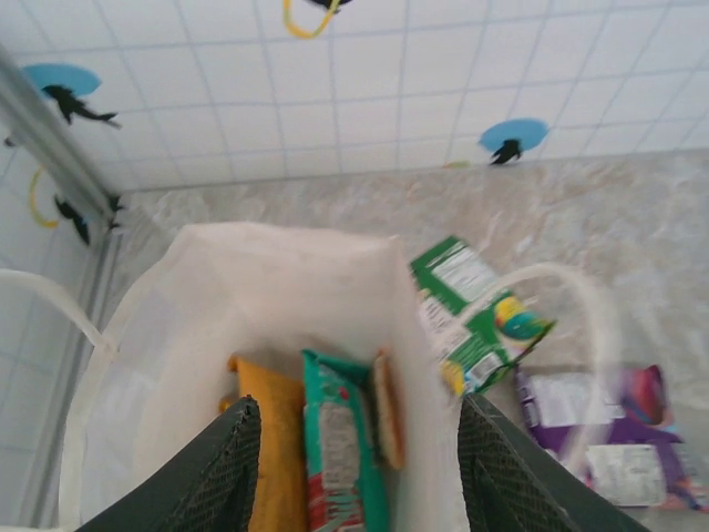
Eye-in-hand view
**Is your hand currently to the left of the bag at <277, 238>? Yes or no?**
No

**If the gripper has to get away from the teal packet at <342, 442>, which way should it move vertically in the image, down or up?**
Up

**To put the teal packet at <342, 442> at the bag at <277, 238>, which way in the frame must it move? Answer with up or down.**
Up

